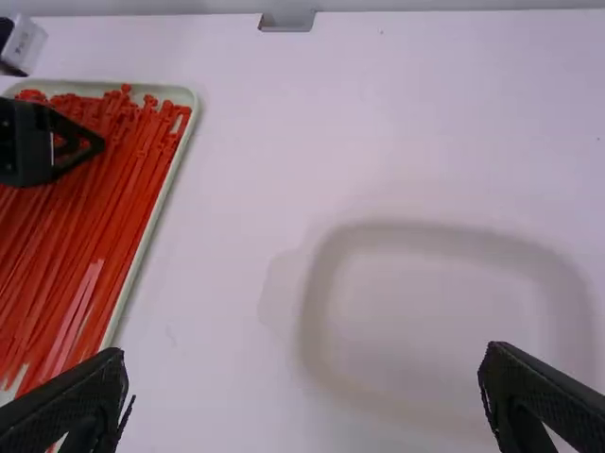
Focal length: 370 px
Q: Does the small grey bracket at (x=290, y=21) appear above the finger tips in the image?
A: Yes.
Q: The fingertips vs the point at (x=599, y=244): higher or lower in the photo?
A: Lower.
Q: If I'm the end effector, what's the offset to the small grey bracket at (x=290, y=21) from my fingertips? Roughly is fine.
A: Left by 0.02 metres, then up by 0.11 metres, then forward by 0.42 metres.
